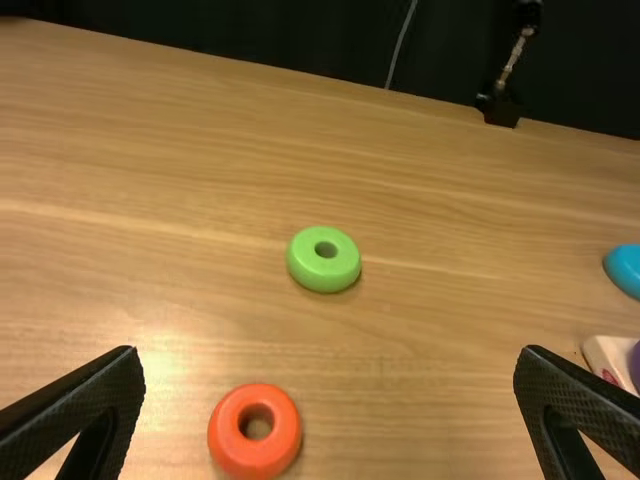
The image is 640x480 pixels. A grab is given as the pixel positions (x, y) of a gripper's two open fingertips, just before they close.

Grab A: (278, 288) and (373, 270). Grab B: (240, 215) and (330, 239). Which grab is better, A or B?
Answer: A

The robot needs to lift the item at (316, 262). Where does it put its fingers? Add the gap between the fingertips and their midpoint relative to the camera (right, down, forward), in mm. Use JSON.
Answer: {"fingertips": [[271, 252], [371, 279]], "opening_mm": 74, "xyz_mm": [-1, 20, 279]}

